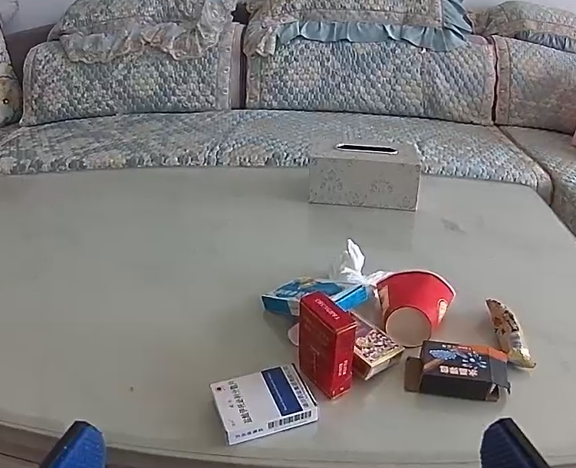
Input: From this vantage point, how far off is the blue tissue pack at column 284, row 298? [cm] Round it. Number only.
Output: 52
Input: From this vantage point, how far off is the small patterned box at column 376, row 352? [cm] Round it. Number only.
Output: 44
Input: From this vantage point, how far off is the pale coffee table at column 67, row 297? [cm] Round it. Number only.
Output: 57
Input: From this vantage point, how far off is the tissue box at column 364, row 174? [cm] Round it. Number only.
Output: 77
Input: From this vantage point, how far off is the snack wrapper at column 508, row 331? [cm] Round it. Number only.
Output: 47
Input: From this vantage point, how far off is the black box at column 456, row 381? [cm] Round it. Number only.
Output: 41
